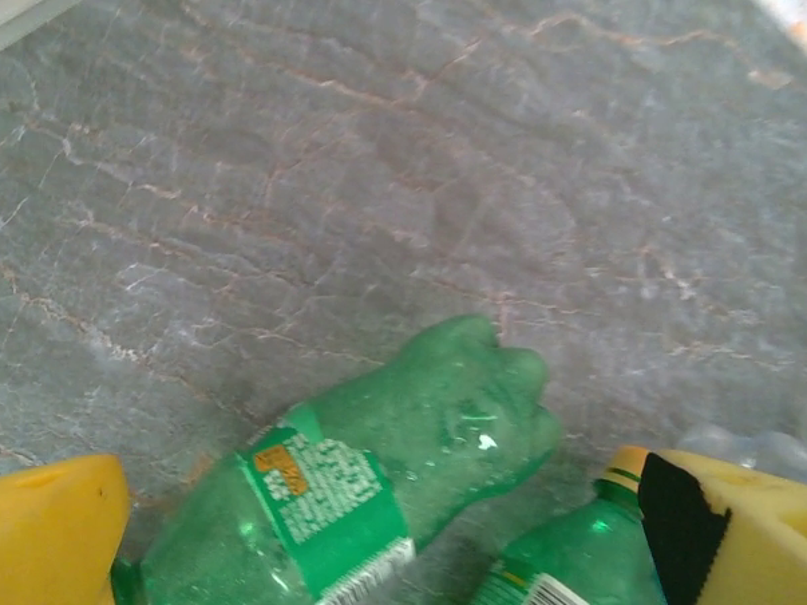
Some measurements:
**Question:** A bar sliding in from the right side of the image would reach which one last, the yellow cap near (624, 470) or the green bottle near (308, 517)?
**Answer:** the green bottle

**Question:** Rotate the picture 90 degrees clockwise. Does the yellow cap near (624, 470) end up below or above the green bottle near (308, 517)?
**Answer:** below

